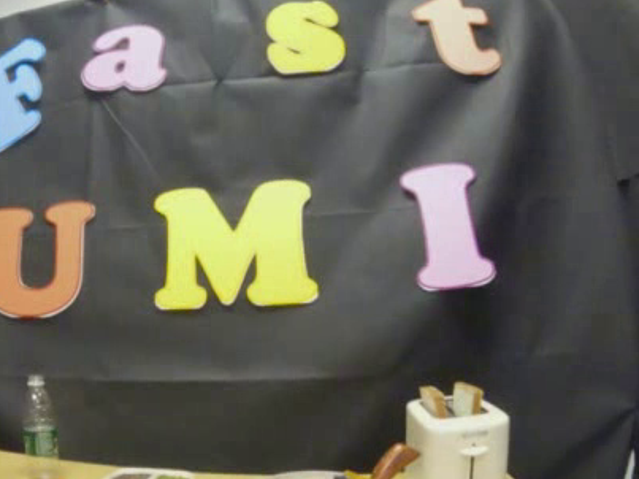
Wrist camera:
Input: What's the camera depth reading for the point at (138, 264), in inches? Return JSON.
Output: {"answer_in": 42.2}
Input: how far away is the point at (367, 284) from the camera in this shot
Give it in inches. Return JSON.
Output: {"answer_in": 41.7}
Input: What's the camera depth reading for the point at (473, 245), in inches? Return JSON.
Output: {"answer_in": 41.3}
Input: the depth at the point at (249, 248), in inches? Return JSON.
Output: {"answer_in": 43.1}
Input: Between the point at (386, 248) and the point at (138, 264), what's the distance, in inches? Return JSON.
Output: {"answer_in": 21.3}
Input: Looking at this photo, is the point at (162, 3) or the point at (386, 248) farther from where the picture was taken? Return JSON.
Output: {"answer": "point at (162, 3)"}
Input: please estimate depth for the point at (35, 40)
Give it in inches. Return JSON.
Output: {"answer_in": 47.4}
